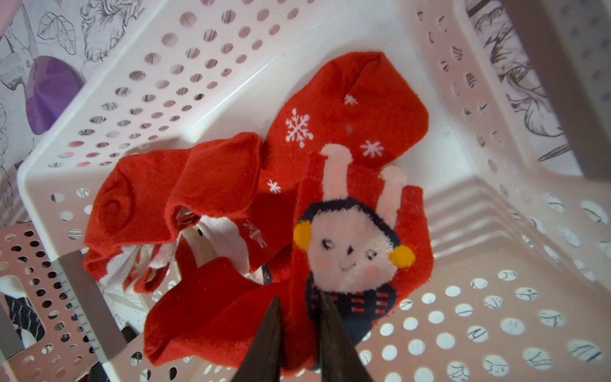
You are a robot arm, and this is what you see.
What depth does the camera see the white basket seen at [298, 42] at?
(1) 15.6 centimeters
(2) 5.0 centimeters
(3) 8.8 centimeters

(1) 15.6 centimeters

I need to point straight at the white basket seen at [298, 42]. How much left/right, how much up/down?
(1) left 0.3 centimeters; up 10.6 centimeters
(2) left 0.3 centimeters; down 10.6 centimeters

(1) left 0.3 centimeters; up 10.6 centimeters

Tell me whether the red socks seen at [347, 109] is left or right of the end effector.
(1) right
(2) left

(1) right

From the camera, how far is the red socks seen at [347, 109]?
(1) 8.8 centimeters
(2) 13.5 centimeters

(2) 13.5 centimeters

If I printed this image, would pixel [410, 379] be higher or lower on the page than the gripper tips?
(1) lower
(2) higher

(1) lower

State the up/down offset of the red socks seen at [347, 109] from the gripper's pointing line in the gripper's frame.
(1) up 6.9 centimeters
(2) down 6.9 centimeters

(1) up 6.9 centimeters

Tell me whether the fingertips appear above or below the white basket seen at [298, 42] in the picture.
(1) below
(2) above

(1) below

